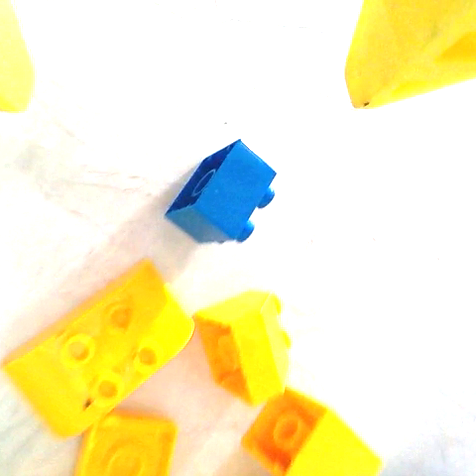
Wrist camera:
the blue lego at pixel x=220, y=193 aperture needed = 0.04 m.
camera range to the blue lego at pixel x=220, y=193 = 0.13 m.
